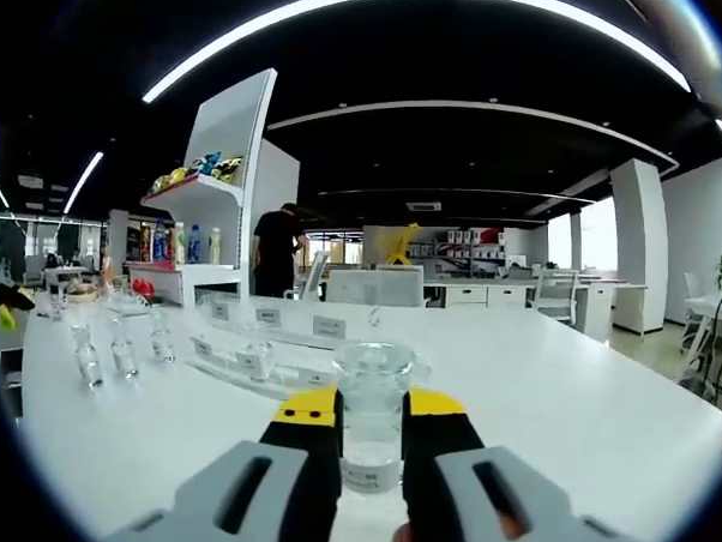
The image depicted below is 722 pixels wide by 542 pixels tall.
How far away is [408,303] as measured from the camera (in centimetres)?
114.6

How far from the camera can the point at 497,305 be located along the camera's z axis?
211.5 centimetres

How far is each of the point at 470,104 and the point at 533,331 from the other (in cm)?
258.3

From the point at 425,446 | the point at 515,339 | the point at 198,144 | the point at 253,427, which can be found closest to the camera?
the point at 425,446

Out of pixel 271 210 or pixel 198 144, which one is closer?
pixel 198 144

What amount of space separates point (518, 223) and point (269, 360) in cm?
589.6

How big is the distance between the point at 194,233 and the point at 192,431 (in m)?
1.252

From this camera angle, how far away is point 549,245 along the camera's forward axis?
428.9 cm

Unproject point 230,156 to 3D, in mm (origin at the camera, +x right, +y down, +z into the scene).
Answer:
(-716, -613, 1146)

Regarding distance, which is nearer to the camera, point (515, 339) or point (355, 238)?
point (515, 339)

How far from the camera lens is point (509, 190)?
432.9 centimetres

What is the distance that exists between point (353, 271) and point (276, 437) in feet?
3.863

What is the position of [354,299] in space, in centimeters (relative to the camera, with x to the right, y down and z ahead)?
(-3.2, 13.6, 122.2)

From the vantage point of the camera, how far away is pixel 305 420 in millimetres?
79

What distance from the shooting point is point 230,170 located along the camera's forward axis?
108.2cm

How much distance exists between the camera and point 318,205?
5.836 m

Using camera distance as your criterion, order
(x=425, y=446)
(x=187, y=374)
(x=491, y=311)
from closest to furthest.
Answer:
(x=425, y=446), (x=187, y=374), (x=491, y=311)

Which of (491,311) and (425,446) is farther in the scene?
(491,311)

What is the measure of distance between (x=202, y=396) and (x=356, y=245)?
5403mm

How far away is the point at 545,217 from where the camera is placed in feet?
14.548

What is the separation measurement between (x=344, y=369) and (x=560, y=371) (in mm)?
460

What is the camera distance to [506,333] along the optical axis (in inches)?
24.08

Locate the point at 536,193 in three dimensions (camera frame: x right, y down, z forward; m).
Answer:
(3.531, -1.563, 4.057)
